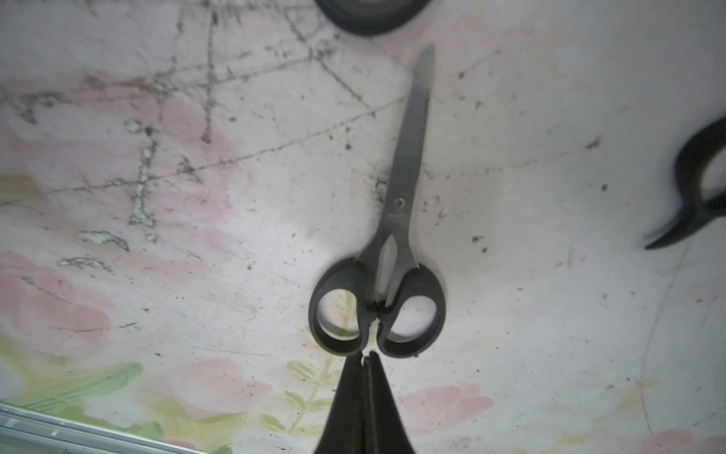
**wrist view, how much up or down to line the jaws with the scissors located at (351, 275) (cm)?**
up by 2.5 cm

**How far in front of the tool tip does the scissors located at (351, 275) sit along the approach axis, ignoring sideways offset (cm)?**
approx. 1.9 cm

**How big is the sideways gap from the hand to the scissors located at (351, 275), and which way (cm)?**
left by 0.4 cm

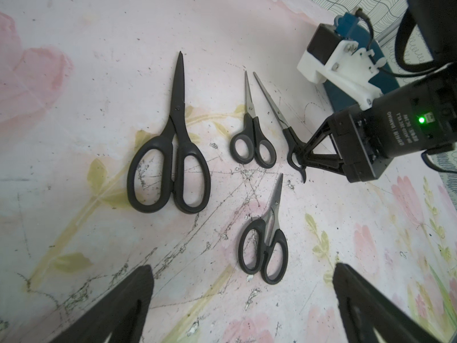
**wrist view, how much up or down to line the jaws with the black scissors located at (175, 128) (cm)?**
up by 3.4 cm

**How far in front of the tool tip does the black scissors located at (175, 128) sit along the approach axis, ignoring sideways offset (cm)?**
approx. 12.5 cm

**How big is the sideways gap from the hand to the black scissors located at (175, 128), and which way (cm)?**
left by 6.7 cm

